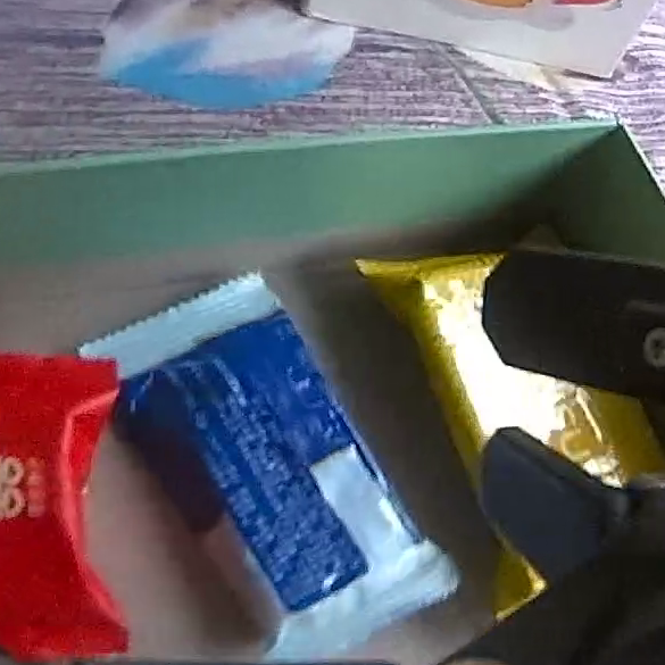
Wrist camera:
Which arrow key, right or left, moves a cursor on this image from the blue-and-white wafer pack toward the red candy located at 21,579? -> Left.
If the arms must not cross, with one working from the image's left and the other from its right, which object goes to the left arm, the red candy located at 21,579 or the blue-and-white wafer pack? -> The red candy.
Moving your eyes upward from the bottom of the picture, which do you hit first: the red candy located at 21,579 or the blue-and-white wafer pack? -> The red candy.
